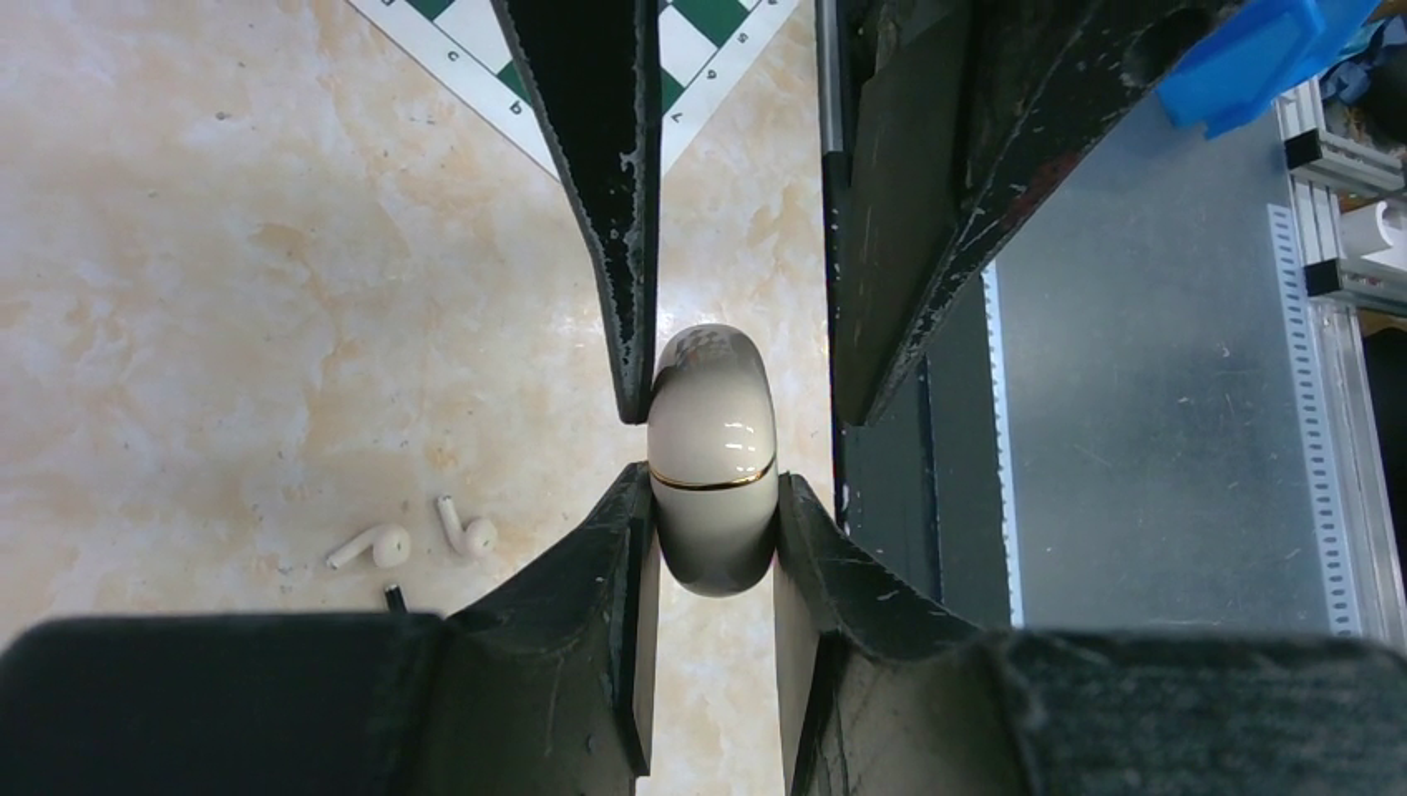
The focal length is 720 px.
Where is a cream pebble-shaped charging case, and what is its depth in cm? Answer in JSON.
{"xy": [714, 448], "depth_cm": 11.6}
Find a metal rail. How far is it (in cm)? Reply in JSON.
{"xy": [1334, 357], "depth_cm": 64.8}
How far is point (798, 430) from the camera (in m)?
0.399
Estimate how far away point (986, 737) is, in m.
0.036
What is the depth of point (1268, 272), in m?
0.622
